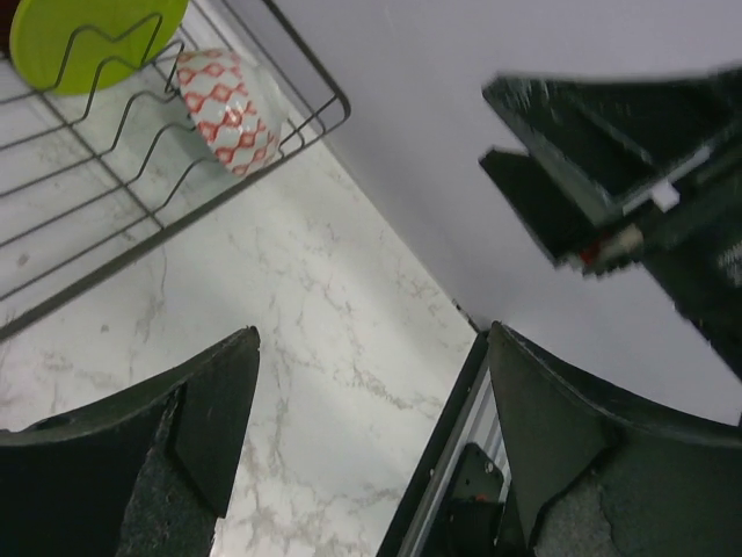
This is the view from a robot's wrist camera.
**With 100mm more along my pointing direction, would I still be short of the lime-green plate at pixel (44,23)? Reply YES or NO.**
YES

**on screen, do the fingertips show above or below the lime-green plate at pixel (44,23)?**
The fingertips appear below the lime-green plate at pixel (44,23) in the photo.

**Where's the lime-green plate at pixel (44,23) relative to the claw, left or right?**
From what I can see, left.

